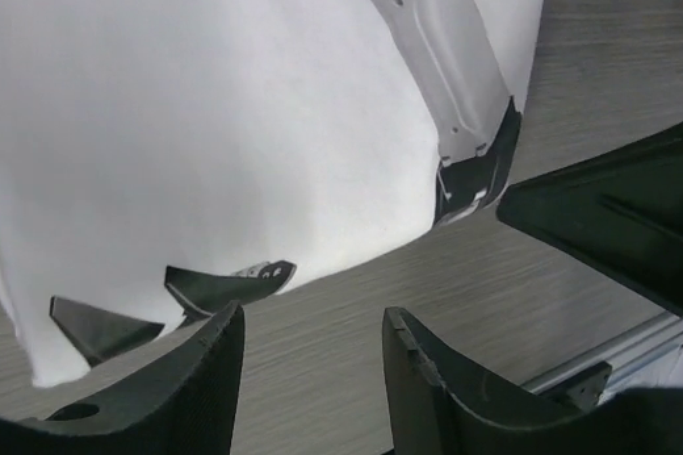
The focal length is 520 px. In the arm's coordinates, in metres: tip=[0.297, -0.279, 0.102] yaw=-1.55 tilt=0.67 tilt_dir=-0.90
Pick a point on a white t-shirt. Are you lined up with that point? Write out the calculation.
White t-shirt: at (170, 103)
Going straight down, the gripper lands at: (264, 265)
Error right in the picture ≈ -0.022 m
Error up in the picture ≈ 0.054 m
Picture right, in the arm's axes = (cos(yaw), sin(yaw)) = (cos(-1.55), sin(-1.55)) = (0.021, -1.000)
Picture up, in the arm's axes = (-sin(yaw), cos(yaw)) = (1.000, 0.021)
Move = error right × picture right + error up × picture up = -0.022 × (0.021, -1.000) + 0.054 × (1.000, 0.021) = (0.054, 0.023) m
New position = tip + move = (0.297, -0.279) + (0.054, 0.023) = (0.351, -0.256) m
Length of the move = √(0.054² + 0.023²) = 0.059 m
Lined up (within 0.02 m)? 0.059 ≥ 0.02, so no
